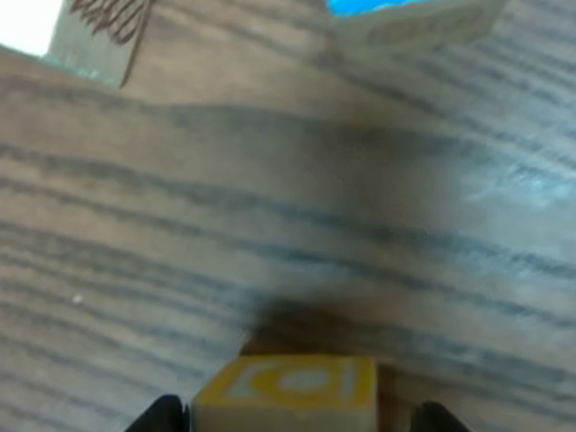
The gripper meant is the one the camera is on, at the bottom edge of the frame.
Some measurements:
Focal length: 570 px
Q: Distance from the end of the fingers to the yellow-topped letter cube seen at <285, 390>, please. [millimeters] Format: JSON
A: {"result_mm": 8}
